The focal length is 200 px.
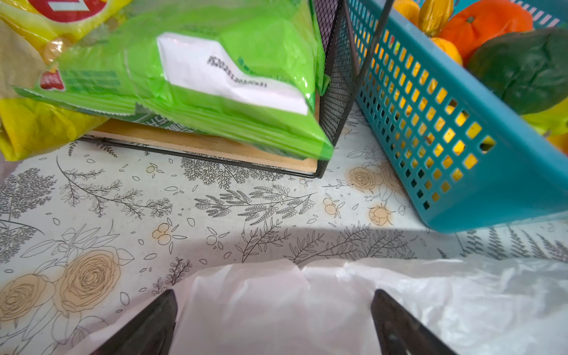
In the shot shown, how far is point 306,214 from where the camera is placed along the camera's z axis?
0.577ft

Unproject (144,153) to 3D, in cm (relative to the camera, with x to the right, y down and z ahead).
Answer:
(-13.2, -3.0, 19.9)

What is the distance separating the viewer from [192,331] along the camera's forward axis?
0.125m

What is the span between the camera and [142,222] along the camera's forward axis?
0.163 m

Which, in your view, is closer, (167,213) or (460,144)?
(460,144)

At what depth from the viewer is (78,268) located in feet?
0.468

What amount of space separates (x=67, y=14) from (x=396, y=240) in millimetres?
282

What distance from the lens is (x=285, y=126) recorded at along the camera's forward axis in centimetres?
7.1

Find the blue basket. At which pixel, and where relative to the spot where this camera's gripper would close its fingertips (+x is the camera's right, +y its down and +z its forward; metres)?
(445, 147), offset (0.117, -0.076, 0.041)

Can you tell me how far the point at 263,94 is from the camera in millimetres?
72

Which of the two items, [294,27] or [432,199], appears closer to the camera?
[294,27]

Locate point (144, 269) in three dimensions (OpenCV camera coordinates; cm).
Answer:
(-9.6, 5.7, 14.5)

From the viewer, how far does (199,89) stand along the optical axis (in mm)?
76

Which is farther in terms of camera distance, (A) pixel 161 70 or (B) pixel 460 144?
(B) pixel 460 144

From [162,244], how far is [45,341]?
78mm

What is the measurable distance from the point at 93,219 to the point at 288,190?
0.165 m

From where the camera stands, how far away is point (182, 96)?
81mm

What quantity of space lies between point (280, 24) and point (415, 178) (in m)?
0.158
